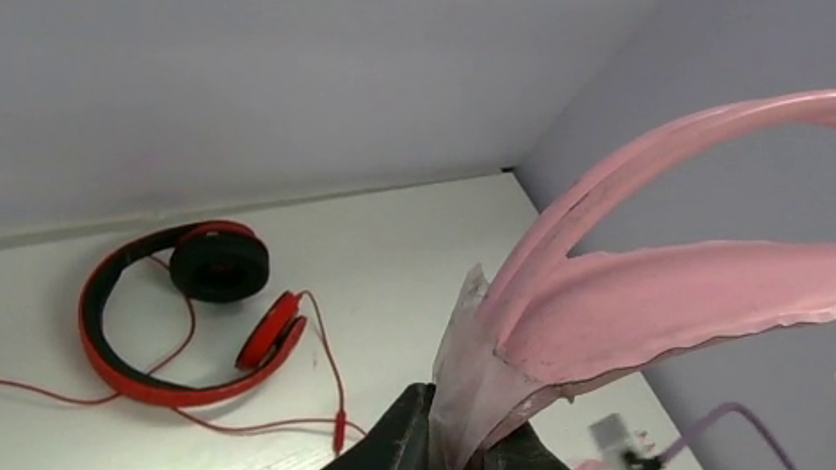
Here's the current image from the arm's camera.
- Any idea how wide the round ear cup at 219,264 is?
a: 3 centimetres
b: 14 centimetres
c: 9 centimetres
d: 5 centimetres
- c
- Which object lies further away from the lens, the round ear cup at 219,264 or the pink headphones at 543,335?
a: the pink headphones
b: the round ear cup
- b
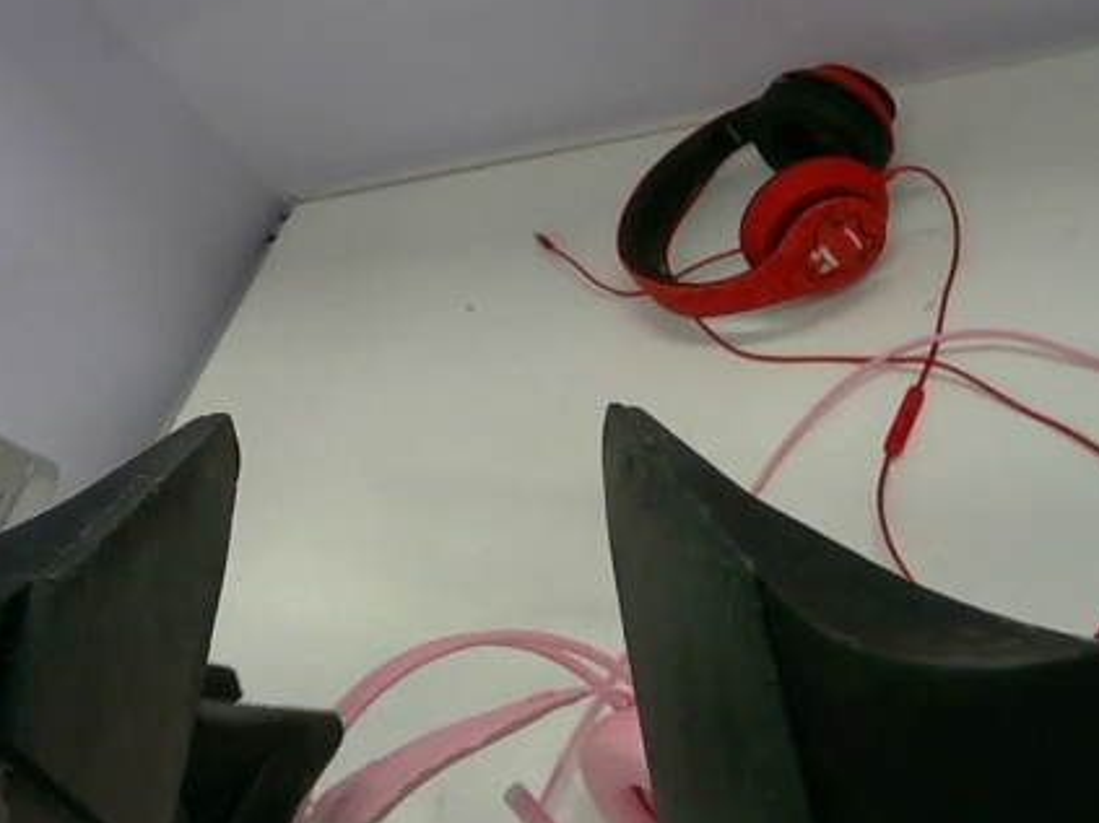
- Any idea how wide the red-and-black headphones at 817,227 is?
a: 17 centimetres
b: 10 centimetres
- a
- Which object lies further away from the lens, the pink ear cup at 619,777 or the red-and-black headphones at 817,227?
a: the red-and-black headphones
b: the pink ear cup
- a
